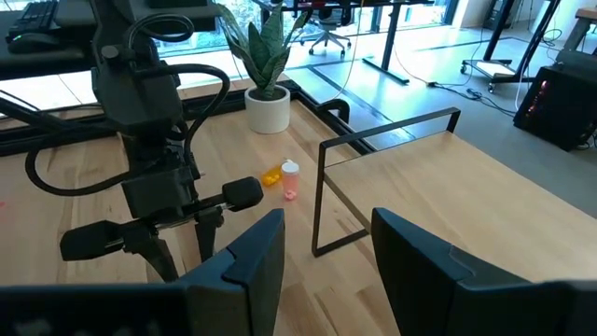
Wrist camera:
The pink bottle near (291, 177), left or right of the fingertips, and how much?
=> left: 3.2cm
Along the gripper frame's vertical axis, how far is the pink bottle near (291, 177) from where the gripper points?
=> down: 12.3cm
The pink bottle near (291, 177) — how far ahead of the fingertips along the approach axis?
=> 33.9cm
